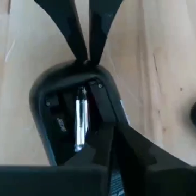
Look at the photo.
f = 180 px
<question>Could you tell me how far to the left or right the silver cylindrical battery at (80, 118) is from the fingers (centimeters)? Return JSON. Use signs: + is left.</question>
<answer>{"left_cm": 2.2}</answer>
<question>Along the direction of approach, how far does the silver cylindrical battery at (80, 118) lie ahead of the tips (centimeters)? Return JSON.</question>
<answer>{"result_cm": 0.7}</answer>
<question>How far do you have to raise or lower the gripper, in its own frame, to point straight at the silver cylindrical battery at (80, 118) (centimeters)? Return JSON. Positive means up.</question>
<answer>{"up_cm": 0.3}</answer>
